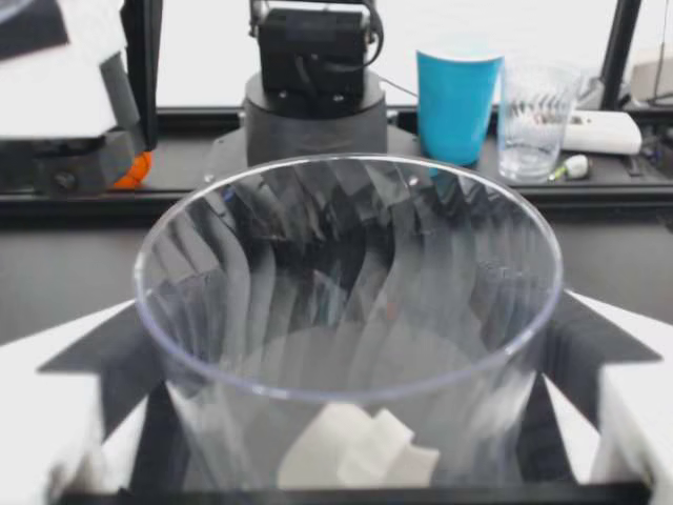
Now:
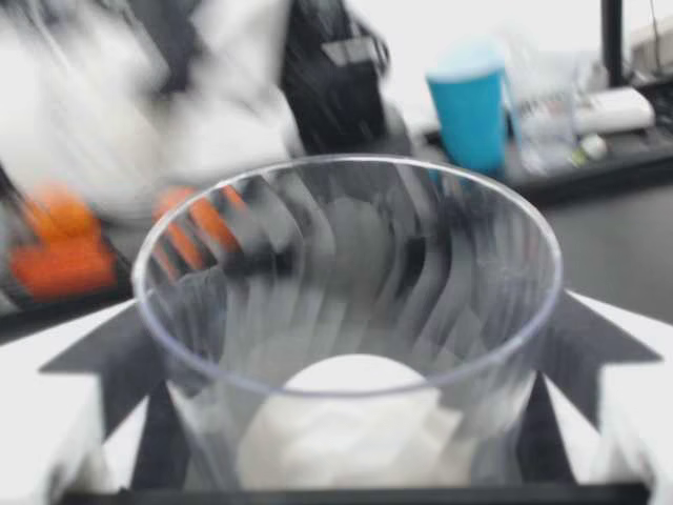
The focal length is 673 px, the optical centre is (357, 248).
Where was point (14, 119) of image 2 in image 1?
out of view
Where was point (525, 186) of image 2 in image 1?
hidden
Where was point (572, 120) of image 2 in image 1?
[562, 134]
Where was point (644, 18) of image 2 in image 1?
[654, 37]
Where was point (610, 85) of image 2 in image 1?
[603, 105]
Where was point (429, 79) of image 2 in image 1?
[419, 59]
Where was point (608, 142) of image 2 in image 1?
[590, 162]
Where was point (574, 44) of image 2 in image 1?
[574, 51]
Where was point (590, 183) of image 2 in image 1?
[567, 206]
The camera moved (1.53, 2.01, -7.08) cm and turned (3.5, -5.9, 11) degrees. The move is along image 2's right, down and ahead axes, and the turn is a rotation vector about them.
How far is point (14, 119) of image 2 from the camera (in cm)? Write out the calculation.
In image 1: out of view, so can't triangulate
Depth by eye ≈ 76.9 cm
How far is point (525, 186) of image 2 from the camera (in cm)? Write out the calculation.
In image 1: hidden, so can't triangulate
Depth by eye ≈ 65.1 cm
